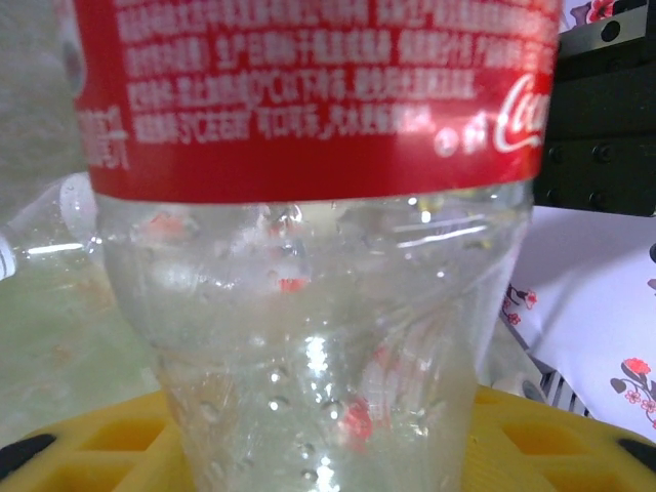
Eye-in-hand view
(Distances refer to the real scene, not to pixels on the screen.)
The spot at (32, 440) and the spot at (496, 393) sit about 82 millimeters from each other.
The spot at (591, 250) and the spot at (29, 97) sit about 709 millimeters from each other.
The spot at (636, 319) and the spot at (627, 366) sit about 77 millimeters from each other.
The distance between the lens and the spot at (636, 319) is 582 millimeters.
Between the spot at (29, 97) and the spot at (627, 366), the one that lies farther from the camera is the spot at (627, 366).
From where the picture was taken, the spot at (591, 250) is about 596 millimeters away.
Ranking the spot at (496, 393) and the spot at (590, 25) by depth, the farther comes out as the spot at (590, 25).
